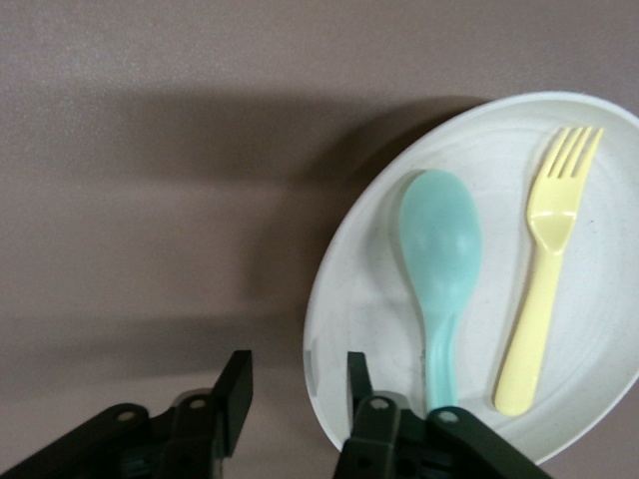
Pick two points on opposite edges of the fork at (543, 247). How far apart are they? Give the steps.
Real span ≈ 15.3 cm
Edges: (501, 412), (575, 127)
Apparent span = √((575 − 501)² + (412 − 127)²) = 294 px
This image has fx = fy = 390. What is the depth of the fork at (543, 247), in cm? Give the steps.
Distance = focal length × real span ÷ apparent span = 390 × 15.3 ÷ 294 = 20.3 cm
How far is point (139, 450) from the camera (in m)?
0.104
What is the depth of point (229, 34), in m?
0.134
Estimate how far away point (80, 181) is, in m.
0.135
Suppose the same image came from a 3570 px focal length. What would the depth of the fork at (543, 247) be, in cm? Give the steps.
Distance = focal length × real span ÷ apparent span = 3570 × 15.3 ÷ 294 = 185.8 cm
